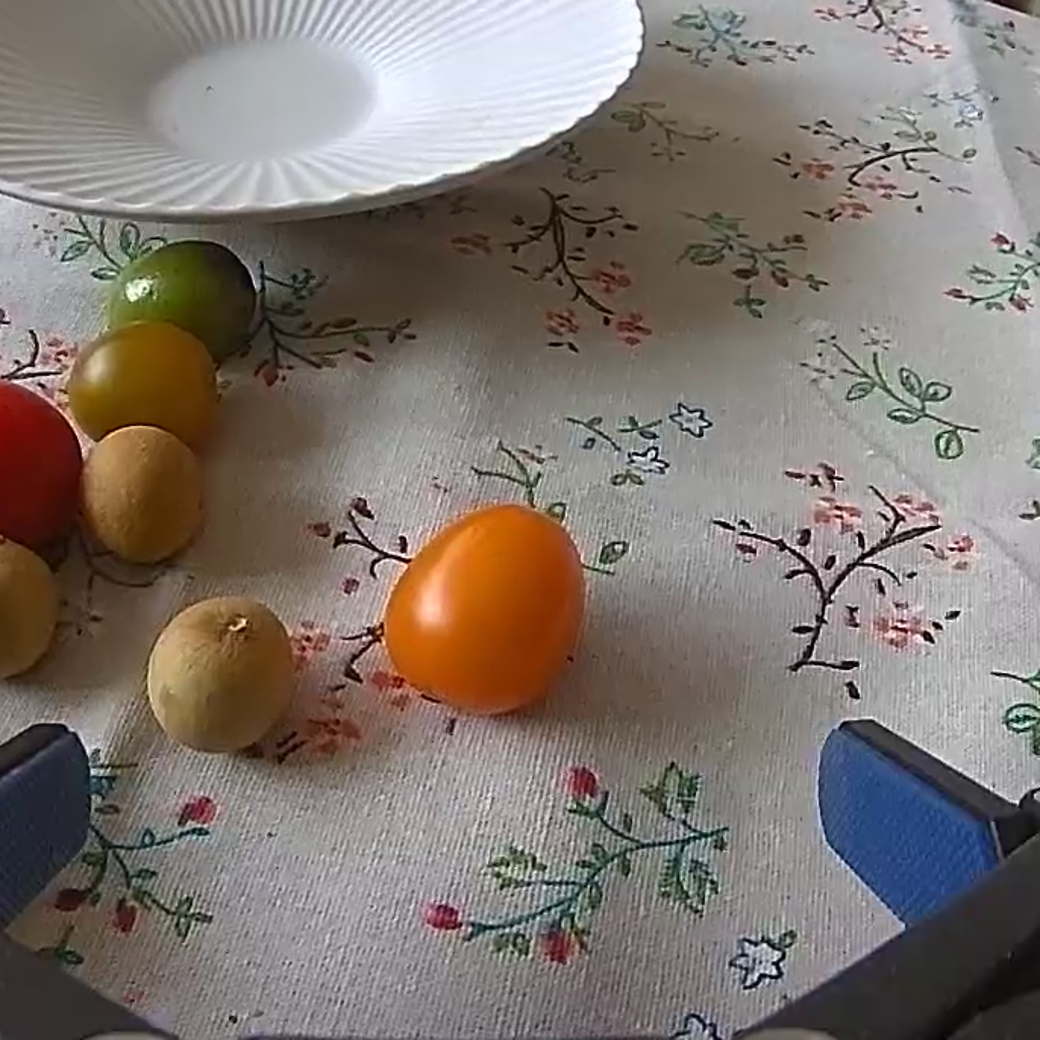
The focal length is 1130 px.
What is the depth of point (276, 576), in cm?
21.4
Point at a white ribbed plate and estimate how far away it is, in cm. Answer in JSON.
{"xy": [264, 37], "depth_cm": 33.3}
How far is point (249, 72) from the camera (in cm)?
32.1
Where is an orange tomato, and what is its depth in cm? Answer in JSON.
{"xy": [482, 613], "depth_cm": 18.2}
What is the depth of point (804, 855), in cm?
18.0
